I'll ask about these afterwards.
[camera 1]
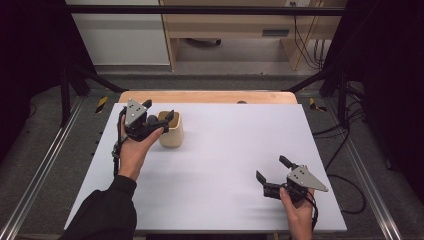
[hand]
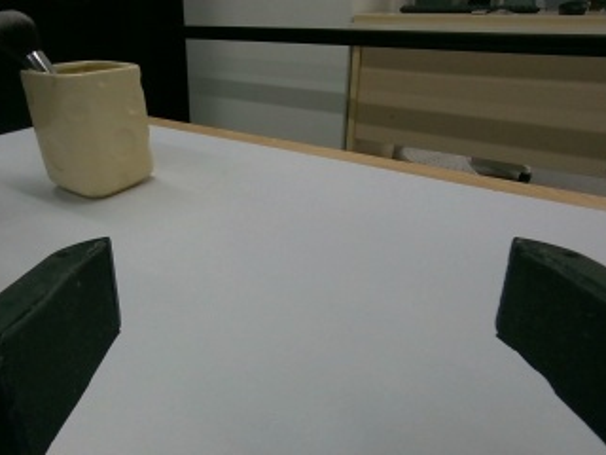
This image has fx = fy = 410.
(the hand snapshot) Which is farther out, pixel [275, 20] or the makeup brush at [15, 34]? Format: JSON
{"estimate": "pixel [275, 20]"}
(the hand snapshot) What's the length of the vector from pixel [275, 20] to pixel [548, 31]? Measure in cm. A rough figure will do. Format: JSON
{"estimate_cm": 84}
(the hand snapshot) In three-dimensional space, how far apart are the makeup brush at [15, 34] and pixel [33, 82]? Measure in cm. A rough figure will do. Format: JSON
{"estimate_cm": 4}
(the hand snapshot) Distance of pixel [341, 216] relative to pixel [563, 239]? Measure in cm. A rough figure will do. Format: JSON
{"estimate_cm": 17}
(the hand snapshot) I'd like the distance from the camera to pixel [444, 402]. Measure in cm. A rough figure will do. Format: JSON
{"estimate_cm": 19}
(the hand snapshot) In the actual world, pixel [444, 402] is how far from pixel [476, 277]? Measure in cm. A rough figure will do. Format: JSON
{"estimate_cm": 11}
